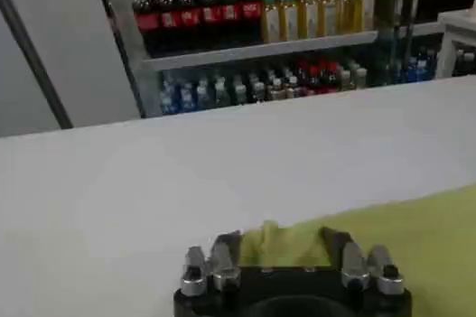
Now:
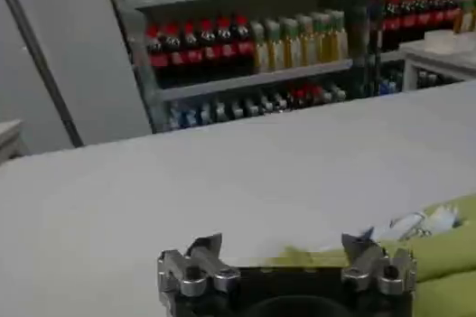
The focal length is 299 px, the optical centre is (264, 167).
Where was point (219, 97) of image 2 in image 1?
[219, 70]
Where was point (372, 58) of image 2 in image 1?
[403, 30]
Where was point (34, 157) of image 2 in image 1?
out of view
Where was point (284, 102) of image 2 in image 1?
[295, 79]
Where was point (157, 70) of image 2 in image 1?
[145, 34]
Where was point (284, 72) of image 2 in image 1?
[297, 43]
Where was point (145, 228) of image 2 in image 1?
[61, 315]
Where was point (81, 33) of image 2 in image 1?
out of view
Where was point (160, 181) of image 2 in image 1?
[111, 205]
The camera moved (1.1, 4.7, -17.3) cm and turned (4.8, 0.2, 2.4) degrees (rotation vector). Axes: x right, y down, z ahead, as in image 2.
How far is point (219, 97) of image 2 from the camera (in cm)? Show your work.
In image 1: (219, 70)
Lens distortion: small
Without the rotation = (219, 70) rotated by (-4.8, -0.2, -2.4) degrees = (216, 99)
Disparity in x = 216 - 219 = -3 px, too small to triangulate
Depth by eye: about 152.2 cm
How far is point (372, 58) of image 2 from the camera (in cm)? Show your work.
In image 1: (403, 30)
Lens distortion: small
Without the rotation = (403, 30) rotated by (-4.8, -0.2, -2.4) degrees = (392, 54)
Disparity in x = 392 - 372 = 20 px
Pixels from centre = 392 - 264 = 128 px
Depth = (focal length * move right - pixels from centre * move ahead) / disparity = (299 * 1.1 - 128 * (-17.3)) / 20 = (328.9 - (-2214.4)) / 20 = 2543.3 / 20 = 127.2 cm
